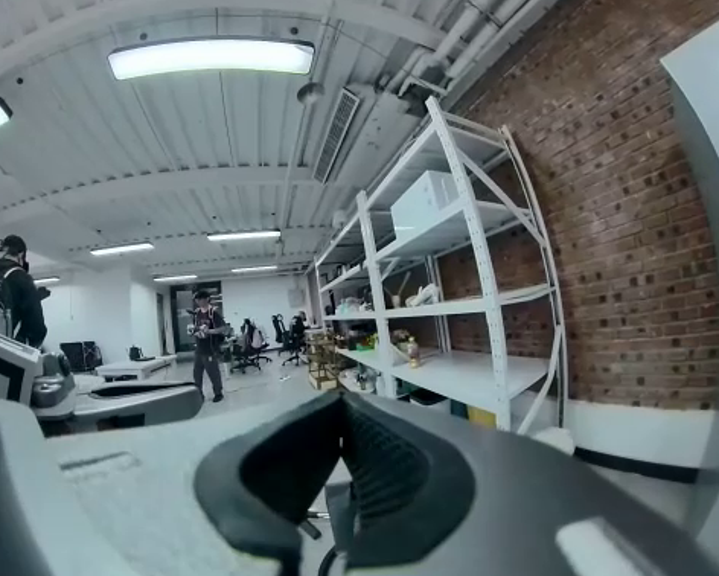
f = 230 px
Find the depth of the spot at pixel (541, 223). Give it in m.
=> 1.05
Is the spot at pixel (264, 361) nearer to the point the photo was taken from than the spot at pixel (395, 281)?
=> no
Please report the distance between the lens and the spot at pixel (238, 92). Give it in m.
=> 1.36
Measure the straight-line distance from the spot at pixel (541, 223) to the spot at pixel (264, 361). Give it in m.
=> 6.02
How far is the spot at pixel (300, 198) from me, looking through this camera in m?
=> 3.41
